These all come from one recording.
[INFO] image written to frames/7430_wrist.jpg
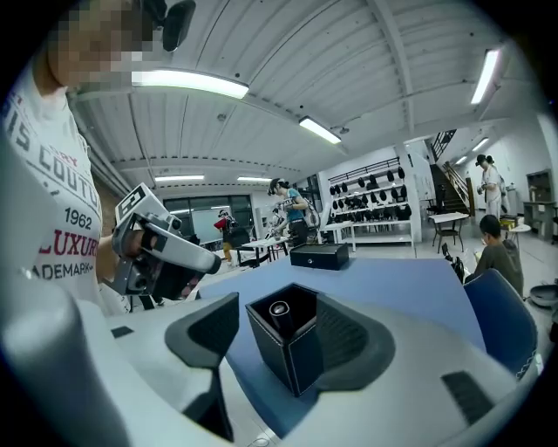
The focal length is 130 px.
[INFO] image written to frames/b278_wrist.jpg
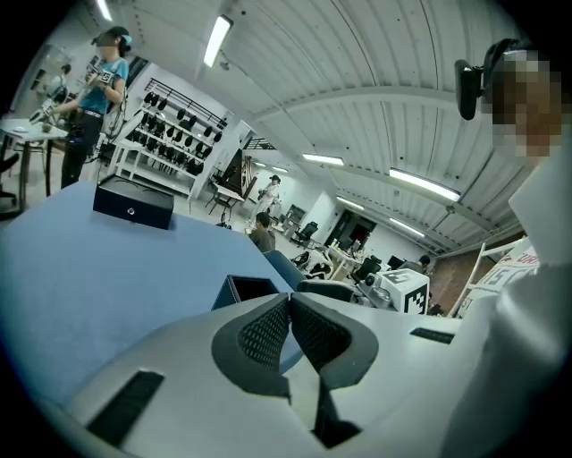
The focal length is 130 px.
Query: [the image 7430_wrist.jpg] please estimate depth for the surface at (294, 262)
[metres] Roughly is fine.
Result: 0.62 metres
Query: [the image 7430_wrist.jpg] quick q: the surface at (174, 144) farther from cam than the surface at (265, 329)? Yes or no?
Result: yes
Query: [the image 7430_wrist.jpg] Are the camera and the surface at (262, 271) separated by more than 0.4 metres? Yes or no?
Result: yes
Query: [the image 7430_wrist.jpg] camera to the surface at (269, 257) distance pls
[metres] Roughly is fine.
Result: 2.27 metres
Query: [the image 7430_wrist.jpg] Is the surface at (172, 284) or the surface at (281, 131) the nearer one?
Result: the surface at (172, 284)
